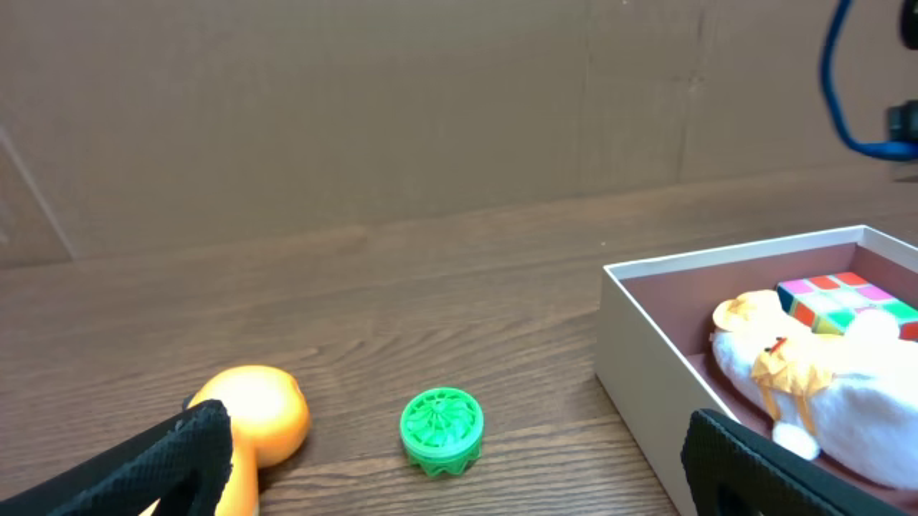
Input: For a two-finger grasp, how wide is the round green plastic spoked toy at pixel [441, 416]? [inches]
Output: It measures about 1.9 in.
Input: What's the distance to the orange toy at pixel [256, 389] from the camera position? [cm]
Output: I'd say 27.5 cm.
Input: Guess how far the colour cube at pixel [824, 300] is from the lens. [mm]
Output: Somewhere near 301 mm.
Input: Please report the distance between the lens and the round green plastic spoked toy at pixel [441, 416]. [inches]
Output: About 11.3 in from the camera.
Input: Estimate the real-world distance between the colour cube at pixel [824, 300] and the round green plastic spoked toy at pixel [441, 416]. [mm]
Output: About 259 mm apart.
